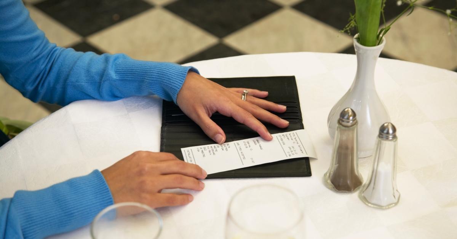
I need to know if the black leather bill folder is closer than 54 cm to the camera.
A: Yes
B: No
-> B
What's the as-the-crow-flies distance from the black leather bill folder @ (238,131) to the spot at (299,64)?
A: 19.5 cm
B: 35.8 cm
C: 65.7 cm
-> A
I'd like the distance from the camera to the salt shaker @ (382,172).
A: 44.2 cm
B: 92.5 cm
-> B
